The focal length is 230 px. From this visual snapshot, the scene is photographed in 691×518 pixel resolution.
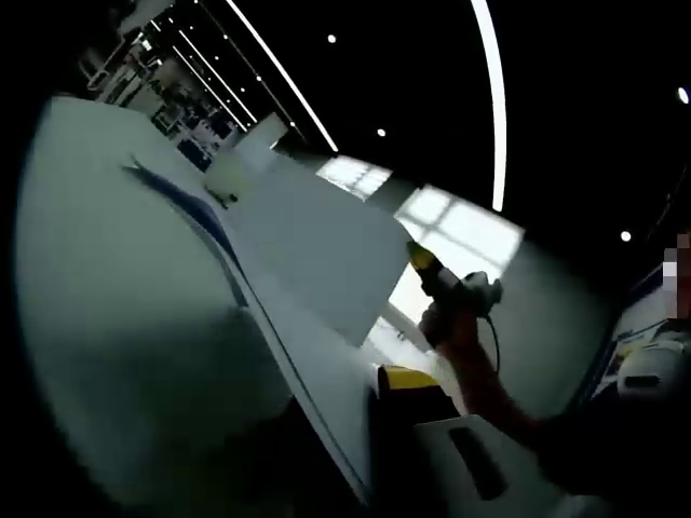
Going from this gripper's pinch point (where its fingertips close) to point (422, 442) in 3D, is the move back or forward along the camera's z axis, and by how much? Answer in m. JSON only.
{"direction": "back", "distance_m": 0.079}

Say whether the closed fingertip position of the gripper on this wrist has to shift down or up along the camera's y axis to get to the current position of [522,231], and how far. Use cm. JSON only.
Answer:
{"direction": "up", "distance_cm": 39.0}

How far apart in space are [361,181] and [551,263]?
125.81 inches

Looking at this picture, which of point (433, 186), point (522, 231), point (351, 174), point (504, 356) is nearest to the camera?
point (504, 356)

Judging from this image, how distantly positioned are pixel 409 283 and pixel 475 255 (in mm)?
816

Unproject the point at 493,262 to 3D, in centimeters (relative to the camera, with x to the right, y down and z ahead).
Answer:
(145.8, 3.3, 223.9)

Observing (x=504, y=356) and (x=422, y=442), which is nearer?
(x=422, y=442)

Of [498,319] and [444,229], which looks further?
[444,229]

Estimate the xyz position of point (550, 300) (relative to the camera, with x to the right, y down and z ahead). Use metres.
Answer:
(1.912, 0.416, 1.718)

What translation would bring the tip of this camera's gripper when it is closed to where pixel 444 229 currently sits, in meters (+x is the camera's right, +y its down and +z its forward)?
(1.000, -0.422, 2.526)

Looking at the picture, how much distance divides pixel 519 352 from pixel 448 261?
4.099ft

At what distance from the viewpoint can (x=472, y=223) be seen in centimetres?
253.3

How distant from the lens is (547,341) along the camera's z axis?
1.50m

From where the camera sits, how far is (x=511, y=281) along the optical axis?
2055 millimetres

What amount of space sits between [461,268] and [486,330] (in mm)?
720

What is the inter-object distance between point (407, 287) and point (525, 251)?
1.47 meters

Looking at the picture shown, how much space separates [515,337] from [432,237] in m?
1.50

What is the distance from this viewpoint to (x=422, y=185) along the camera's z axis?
10.317 feet

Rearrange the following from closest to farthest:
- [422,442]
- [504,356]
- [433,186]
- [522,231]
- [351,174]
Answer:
1. [422,442]
2. [504,356]
3. [522,231]
4. [433,186]
5. [351,174]

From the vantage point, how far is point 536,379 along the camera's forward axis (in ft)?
4.46

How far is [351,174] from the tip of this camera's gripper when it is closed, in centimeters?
424.6

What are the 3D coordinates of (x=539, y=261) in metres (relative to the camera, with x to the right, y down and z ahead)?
(1.981, 0.022, 1.999)

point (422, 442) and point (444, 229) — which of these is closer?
point (422, 442)

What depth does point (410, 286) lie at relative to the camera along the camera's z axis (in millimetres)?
2531

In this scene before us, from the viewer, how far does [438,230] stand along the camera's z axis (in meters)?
2.67

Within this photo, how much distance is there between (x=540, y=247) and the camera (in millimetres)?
2076

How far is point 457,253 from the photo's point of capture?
95.25 inches
